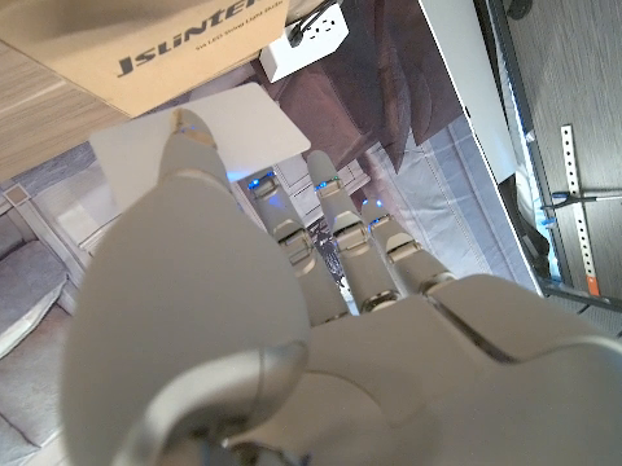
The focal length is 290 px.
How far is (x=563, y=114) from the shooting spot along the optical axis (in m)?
1.373

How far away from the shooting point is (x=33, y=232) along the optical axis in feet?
1.435

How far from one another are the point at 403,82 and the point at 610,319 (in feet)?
5.649

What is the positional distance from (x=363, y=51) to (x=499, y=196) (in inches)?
16.85

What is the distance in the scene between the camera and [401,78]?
23.82 inches

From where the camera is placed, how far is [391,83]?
60.3 centimetres

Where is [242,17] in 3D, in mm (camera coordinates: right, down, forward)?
(-46, -133, 196)

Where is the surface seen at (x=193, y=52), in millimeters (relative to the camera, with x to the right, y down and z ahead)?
(-82, -116, 201)

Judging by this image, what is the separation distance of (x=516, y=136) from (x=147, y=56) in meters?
1.873

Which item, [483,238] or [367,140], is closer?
[367,140]

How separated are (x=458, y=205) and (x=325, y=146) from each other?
0.329m

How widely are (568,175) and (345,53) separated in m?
1.479

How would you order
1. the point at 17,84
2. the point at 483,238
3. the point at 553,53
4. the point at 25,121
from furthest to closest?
the point at 553,53 > the point at 483,238 > the point at 25,121 > the point at 17,84

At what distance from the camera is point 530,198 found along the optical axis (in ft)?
5.571

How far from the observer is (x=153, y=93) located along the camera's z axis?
0.738 ft

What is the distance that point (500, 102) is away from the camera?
157.6 centimetres

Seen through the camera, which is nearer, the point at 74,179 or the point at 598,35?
the point at 74,179

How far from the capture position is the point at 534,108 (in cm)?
146.6

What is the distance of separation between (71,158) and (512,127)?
73.64 inches

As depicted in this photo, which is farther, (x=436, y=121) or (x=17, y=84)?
(x=436, y=121)

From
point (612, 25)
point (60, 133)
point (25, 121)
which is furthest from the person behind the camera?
point (612, 25)

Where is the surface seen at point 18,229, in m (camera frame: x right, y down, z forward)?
(-0.467, -0.004, 0.432)

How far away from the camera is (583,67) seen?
122.9 cm
